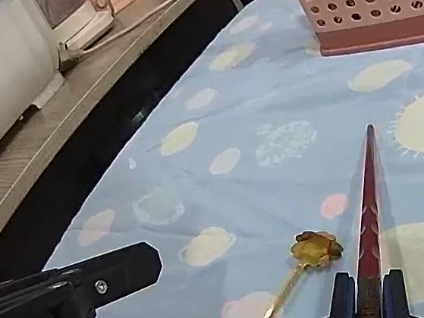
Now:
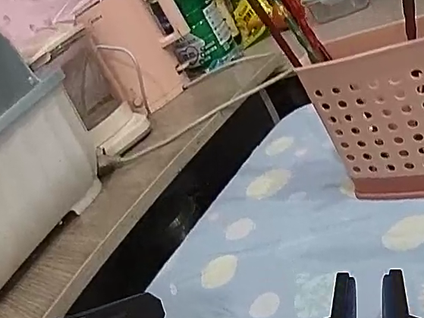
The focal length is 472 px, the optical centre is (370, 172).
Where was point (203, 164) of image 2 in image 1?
[167, 56]
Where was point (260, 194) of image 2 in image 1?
[223, 66]
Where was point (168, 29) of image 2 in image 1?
out of view
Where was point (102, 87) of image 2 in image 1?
out of view
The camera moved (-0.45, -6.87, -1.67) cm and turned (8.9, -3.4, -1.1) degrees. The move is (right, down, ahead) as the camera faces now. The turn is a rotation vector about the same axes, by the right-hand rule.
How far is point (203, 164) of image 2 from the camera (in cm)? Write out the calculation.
In image 1: (167, 56)
Lens distortion: too large to triangulate
Depth ≈ 75.8 cm
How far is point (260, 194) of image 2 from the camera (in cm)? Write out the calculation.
In image 1: (223, 66)
Lens distortion: too large to triangulate
Depth ≈ 55.0 cm
